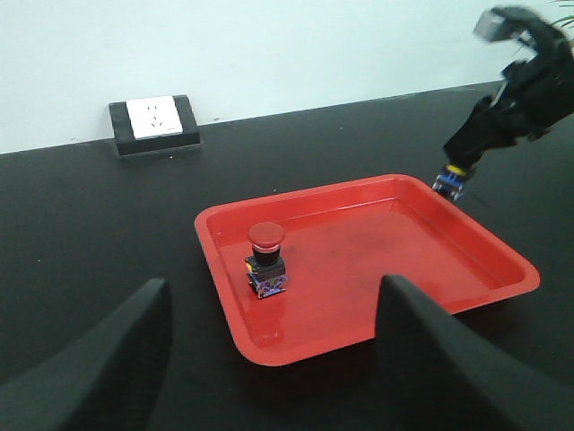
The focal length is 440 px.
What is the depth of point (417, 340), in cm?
9.5
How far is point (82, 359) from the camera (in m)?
0.078
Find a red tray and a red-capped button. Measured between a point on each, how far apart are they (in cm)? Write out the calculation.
Red tray: pixel (360, 231), depth ≈ 59.2 cm
Red-capped button: pixel (265, 235), depth ≈ 45.1 cm
Difference in the image plane ≈ 12.1 cm
Depth difference = 59.2 − 45.1 = 14.1 cm
Distance = √(difference in the image plane² + depth difference²) = √(12.1² + 14.1²) = 18.6 cm
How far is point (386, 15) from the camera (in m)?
0.973
